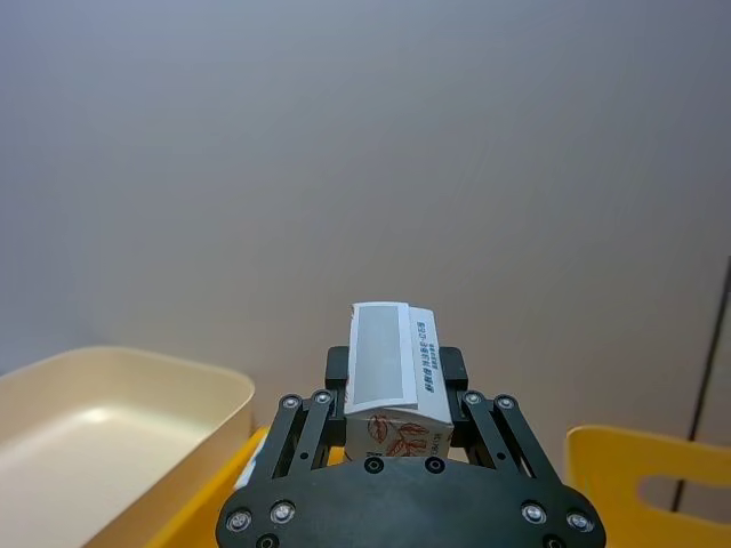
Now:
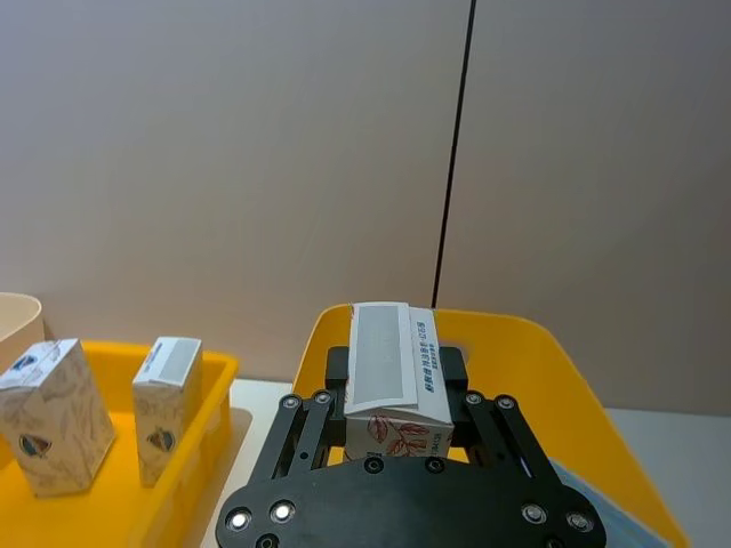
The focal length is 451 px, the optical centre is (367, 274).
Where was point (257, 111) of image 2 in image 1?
[495, 211]
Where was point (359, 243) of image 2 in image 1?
[595, 357]
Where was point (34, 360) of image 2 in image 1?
hidden
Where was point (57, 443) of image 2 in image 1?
out of view
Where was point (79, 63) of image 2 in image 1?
[326, 167]
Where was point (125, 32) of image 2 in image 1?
[373, 139]
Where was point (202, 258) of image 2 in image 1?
hidden
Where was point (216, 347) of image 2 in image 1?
hidden
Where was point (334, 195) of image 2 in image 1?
[571, 302]
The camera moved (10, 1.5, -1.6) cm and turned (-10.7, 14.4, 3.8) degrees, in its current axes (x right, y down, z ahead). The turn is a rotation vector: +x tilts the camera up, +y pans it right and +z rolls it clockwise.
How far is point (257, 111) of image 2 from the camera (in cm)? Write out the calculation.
In image 1: (495, 211)
Lens distortion: small
With the camera's turn undone = (495, 211) rotated by (10.7, -14.4, -3.8) degrees = (374, 121)
Shift in x = 374 - 257 = 117 px
Pixels from centre = 374 - 367 = 7 px
Depth = (focal length · move right - pixels from centre · move ahead) / shift = (451 · 10 - 7 · (-1.6)) / 117 = (4510 - (-11.2)) / 117 = 4521.2 / 117 = 38.6 cm
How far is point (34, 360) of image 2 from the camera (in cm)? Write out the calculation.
In image 1: hidden, so can't triangulate
Depth ≈ 31.7 cm
